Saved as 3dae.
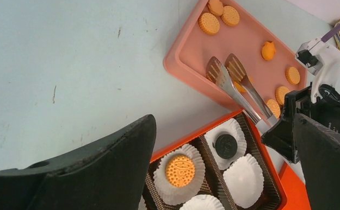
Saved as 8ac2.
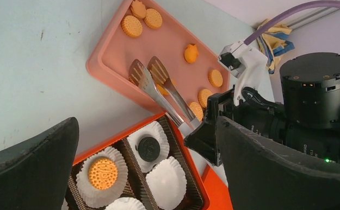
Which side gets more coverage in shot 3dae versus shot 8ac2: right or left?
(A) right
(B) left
(B)
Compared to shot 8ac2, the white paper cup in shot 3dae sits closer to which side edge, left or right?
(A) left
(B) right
(B)
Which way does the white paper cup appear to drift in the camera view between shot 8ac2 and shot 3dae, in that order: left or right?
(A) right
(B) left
(A)
